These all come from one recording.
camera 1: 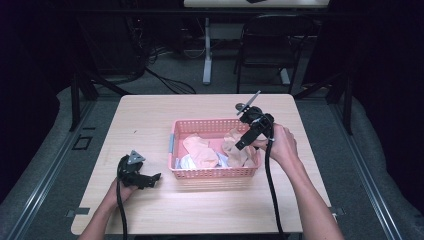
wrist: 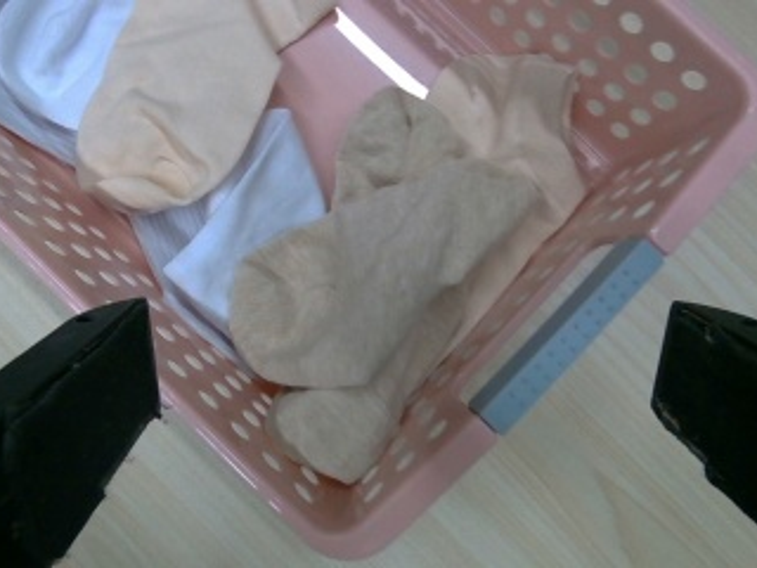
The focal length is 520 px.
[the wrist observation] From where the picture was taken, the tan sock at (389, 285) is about 206 mm away.
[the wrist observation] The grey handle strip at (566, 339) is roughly 14 mm across.
